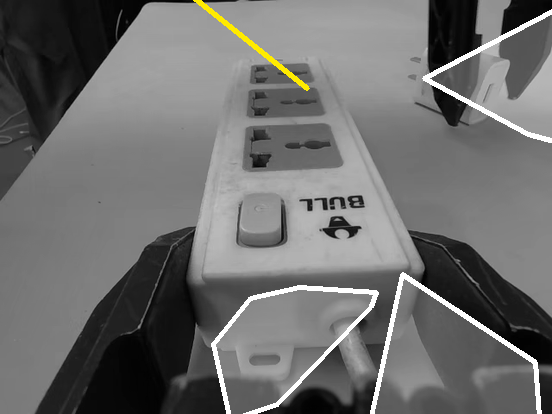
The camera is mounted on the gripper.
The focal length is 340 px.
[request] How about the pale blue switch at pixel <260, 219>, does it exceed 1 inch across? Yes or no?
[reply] No
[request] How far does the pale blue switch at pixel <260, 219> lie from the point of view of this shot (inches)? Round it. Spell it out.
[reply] Three inches
